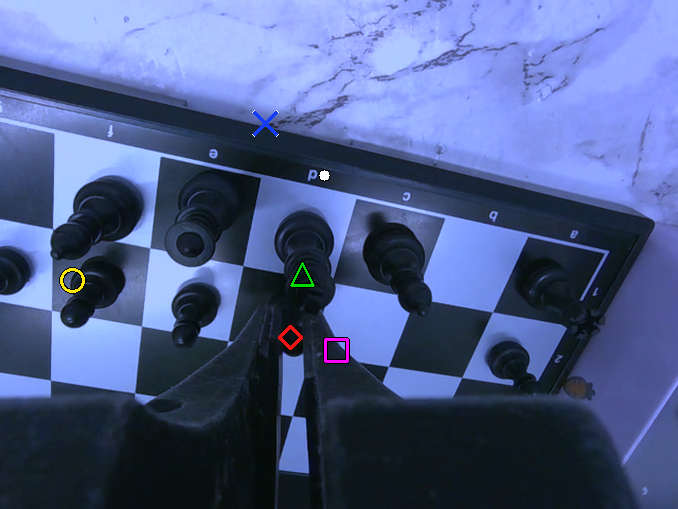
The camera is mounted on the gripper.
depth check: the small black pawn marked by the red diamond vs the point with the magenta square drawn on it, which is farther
The small black pawn marked by the red diamond
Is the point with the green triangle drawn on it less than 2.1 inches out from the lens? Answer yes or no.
No
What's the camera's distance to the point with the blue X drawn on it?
6.1 inches
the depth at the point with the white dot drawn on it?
5.8 inches
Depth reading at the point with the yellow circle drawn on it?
5.7 inches
